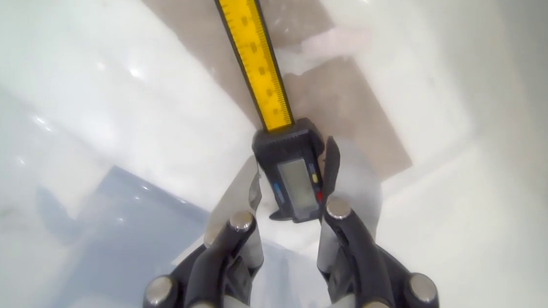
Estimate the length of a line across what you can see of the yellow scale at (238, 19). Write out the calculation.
Real span ≈ 1.5 cm
Edges: (225, 24), (260, 11)
Apparent span = √((260 - 225)² + (24 - 11)²) = 37 px
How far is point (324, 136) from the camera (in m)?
0.136
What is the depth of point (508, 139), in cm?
14.5
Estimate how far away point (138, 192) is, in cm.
14.3
